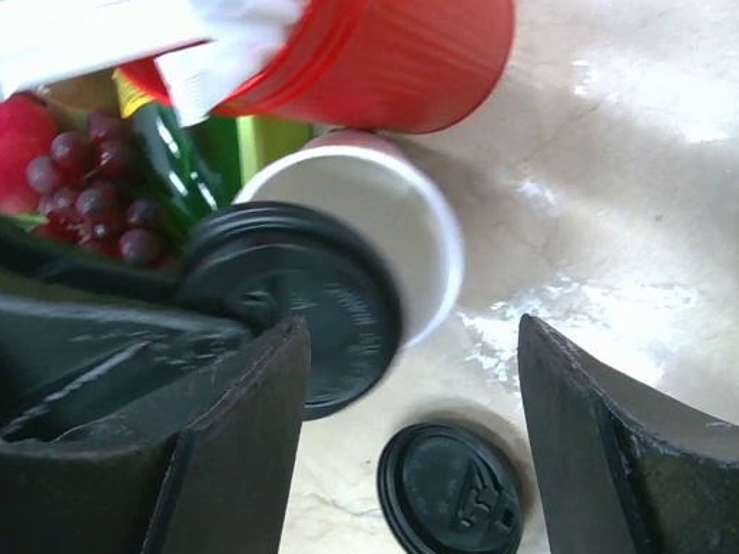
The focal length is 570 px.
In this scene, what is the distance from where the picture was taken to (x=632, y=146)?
249mm

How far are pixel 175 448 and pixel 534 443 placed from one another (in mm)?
82

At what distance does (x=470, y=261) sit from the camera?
0.301 metres

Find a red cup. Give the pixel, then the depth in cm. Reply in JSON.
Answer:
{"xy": [406, 23], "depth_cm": 18.0}

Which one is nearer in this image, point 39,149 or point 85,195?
point 85,195

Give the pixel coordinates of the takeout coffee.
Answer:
(397,224)

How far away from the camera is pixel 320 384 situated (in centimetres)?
21.1

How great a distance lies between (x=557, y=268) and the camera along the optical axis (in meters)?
0.277

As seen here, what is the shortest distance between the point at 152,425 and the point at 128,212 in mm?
267

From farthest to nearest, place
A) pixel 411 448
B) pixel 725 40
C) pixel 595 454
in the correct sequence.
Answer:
pixel 411 448 > pixel 725 40 > pixel 595 454

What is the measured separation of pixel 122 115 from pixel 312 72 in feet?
0.677

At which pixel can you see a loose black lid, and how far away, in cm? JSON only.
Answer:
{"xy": [448, 503], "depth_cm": 32.6}

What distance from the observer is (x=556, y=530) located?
0.347 feet

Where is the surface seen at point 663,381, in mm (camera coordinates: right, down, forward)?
(141, 50, 259)

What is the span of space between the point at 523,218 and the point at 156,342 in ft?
0.592

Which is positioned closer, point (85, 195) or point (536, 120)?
point (536, 120)

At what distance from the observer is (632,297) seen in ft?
0.854

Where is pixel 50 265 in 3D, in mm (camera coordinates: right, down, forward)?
(-111, -4, 205)

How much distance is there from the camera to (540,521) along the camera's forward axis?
306mm

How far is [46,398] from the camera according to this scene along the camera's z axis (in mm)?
186
